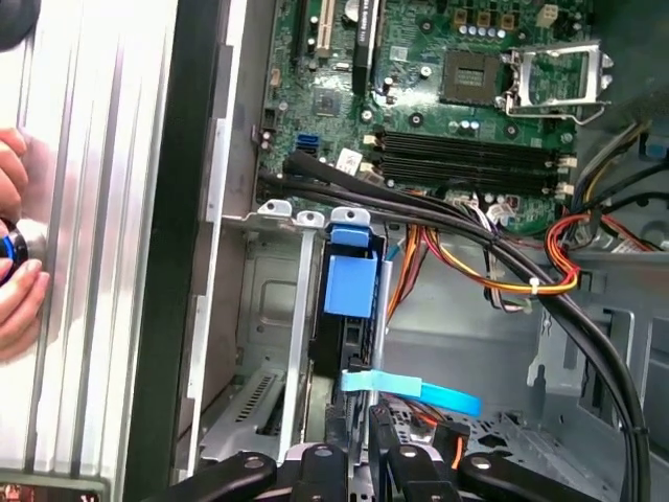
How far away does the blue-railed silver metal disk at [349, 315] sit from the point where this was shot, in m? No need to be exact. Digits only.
0.19
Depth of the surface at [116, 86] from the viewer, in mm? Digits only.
345
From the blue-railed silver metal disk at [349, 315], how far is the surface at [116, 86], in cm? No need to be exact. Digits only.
30
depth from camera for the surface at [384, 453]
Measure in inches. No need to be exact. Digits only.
5
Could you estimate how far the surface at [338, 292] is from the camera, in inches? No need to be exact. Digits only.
7
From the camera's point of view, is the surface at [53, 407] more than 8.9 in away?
yes
